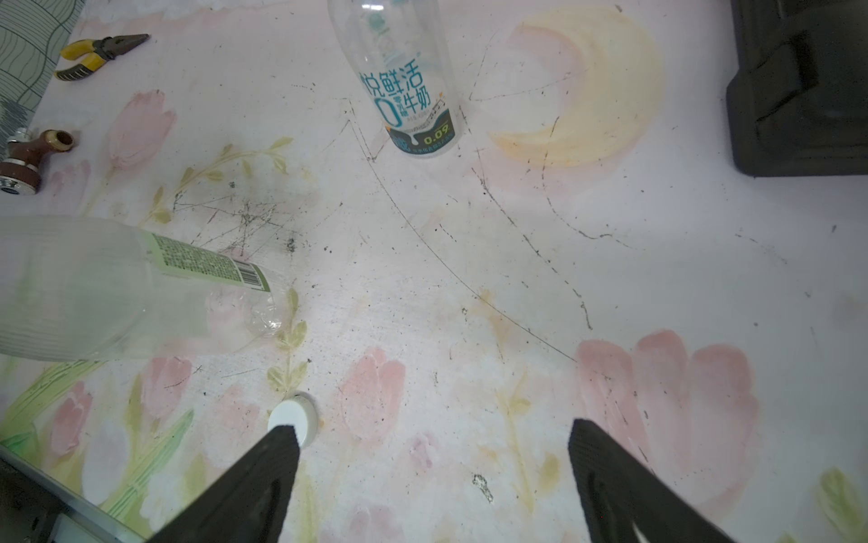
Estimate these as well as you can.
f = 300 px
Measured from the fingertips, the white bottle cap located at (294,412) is 201 mm away.
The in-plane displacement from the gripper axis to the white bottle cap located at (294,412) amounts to 113 mm to the left and 125 mm down.
